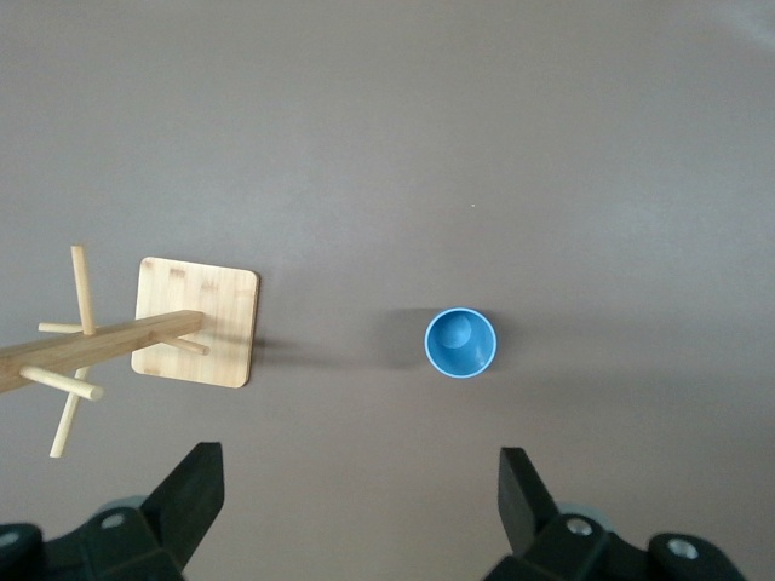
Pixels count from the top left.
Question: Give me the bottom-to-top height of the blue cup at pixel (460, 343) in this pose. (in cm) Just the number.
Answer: 8.5

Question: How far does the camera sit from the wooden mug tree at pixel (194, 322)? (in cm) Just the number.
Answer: 60.7

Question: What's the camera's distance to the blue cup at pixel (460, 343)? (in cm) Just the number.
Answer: 62.4

